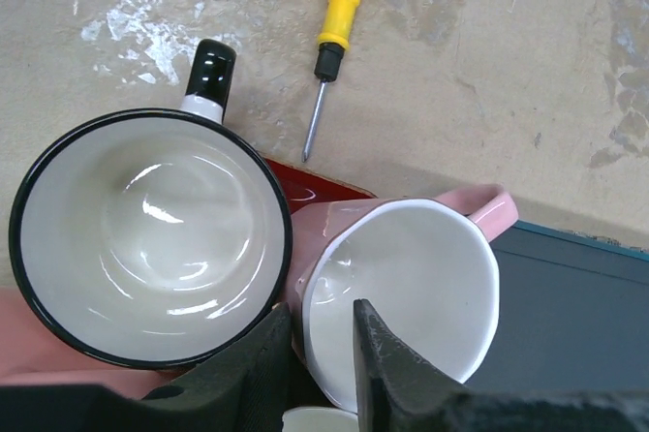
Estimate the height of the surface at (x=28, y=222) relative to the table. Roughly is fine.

Roughly 9 centimetres.

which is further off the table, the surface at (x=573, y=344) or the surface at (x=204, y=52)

The surface at (x=204, y=52).

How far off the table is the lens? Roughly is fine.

Roughly 25 centimetres.

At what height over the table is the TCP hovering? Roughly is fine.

Roughly 11 centimetres.

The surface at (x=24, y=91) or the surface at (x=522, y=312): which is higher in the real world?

The surface at (x=522, y=312).

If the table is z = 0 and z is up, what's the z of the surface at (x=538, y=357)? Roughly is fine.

Roughly 4 centimetres.

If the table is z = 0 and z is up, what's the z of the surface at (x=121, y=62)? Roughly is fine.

Roughly 0 centimetres.

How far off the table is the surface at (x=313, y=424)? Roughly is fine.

Roughly 12 centimetres.

